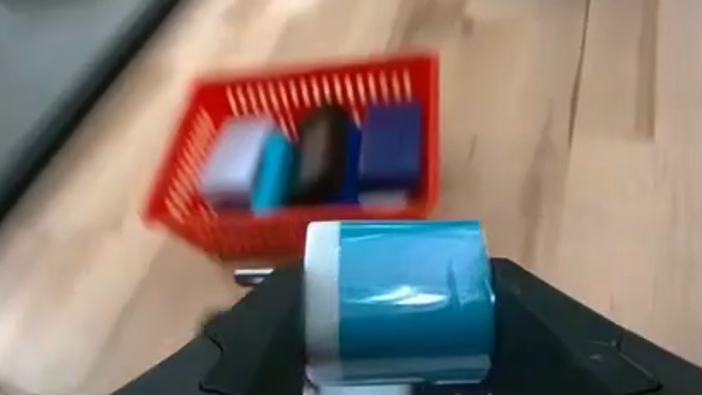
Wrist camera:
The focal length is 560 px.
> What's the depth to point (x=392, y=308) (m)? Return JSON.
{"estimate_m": 0.097}
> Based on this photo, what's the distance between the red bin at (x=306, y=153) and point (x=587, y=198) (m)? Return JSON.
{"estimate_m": 0.155}
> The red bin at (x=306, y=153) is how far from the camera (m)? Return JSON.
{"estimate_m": 0.311}
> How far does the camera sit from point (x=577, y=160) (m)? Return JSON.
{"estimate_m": 0.315}
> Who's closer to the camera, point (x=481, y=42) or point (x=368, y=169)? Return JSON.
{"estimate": "point (x=368, y=169)"}
